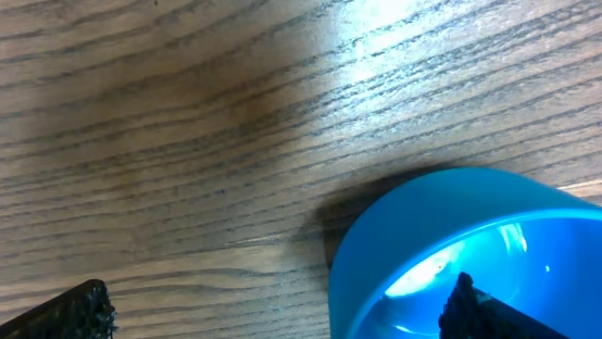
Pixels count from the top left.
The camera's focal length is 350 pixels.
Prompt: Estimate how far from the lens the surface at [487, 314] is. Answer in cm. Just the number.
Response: 8.1

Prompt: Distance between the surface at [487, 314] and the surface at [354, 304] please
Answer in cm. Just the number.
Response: 3.1

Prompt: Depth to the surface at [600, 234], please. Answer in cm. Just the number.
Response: 9.3

